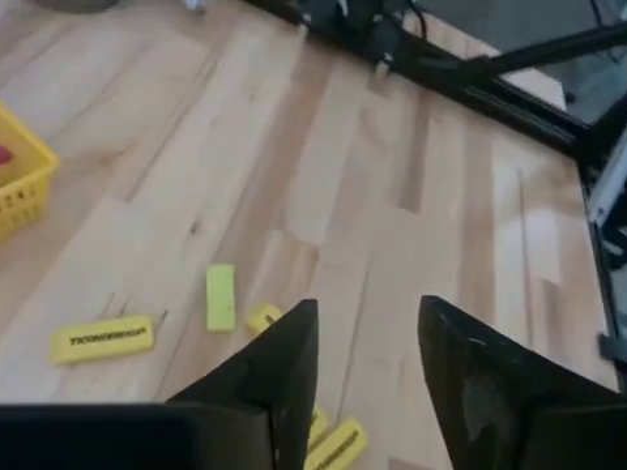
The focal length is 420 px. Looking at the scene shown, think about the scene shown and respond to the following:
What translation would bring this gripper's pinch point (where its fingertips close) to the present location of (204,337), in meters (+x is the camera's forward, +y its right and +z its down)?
(0.193, -0.092, 0.052)

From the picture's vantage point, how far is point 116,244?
31.7cm

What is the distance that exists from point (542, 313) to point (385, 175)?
0.212 meters

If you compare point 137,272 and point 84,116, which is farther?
point 84,116

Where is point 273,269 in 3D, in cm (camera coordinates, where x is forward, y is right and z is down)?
(34.6, -3.2, 2.8)

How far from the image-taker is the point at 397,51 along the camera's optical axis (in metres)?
0.528

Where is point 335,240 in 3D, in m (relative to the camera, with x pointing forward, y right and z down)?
(0.380, 0.020, 0.005)

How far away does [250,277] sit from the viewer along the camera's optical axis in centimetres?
33.6

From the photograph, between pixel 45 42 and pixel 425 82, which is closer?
pixel 45 42

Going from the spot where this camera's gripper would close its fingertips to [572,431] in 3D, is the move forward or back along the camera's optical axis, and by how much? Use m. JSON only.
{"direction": "back", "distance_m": 0.061}

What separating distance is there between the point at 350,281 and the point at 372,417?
0.110 metres

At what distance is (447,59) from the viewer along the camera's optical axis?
56.2 centimetres

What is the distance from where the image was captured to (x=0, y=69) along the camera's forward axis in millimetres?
364

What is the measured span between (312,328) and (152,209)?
11.27 inches

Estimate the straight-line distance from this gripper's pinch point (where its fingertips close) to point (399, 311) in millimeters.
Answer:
264

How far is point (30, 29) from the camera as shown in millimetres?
397

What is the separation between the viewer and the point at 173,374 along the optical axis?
282 mm

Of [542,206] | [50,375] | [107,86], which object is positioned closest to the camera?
[50,375]

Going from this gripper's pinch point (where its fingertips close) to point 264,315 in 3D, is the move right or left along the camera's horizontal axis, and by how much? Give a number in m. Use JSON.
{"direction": "left", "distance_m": 0.051}

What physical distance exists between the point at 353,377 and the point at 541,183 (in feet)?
1.236

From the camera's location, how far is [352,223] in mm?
396

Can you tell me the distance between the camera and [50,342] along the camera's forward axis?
0.889 ft

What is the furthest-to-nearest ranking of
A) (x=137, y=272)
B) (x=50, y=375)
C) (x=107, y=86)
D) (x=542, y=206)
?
(x=542, y=206) > (x=107, y=86) > (x=137, y=272) > (x=50, y=375)

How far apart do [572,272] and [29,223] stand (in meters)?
0.517

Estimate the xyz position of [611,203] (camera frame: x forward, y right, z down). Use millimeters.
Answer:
(521, 383, -41)

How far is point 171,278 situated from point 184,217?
0.180 ft

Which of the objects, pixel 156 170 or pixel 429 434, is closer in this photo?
pixel 429 434
